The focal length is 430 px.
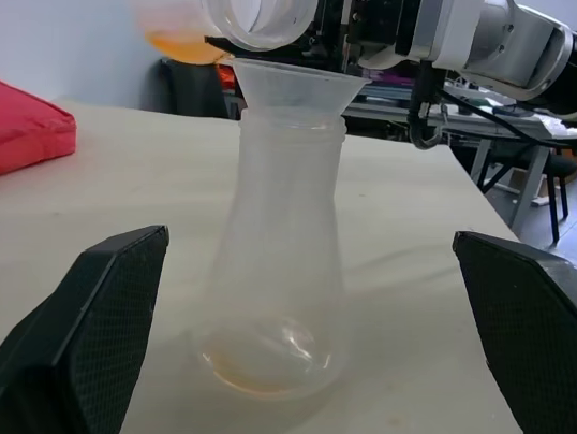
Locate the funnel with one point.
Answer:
(295, 77)

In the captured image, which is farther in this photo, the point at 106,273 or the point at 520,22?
the point at 520,22

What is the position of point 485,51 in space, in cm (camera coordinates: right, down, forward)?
(12.2, -10.3, 26.3)

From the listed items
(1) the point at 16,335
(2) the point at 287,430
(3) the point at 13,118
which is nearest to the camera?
(1) the point at 16,335

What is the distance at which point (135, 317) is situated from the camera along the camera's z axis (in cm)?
7.8

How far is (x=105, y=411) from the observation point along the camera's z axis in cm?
6.6

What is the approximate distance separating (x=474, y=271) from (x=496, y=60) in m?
0.227

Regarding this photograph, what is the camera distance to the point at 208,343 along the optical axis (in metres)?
0.231

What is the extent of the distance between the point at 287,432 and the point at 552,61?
0.893 feet

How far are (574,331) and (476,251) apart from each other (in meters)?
0.032

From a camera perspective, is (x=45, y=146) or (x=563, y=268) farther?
(x=45, y=146)

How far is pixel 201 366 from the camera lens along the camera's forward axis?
0.712ft

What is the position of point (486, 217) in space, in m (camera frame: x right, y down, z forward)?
(0.215, 0.001, 0.464)

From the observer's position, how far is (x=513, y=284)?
7.8 centimetres

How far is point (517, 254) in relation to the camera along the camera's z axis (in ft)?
0.257

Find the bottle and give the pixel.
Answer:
[279, 269]

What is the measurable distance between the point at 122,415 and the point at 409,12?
0.218 meters

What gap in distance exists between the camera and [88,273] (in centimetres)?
7.0

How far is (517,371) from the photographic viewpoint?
76mm
